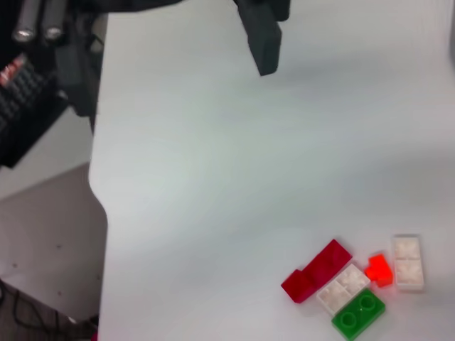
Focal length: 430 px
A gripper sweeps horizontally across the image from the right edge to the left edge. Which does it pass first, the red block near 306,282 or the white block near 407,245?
the white block
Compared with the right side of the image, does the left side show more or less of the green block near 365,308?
less
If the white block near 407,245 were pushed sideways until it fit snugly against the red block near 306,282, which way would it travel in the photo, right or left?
left
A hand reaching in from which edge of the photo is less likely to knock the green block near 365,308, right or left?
left
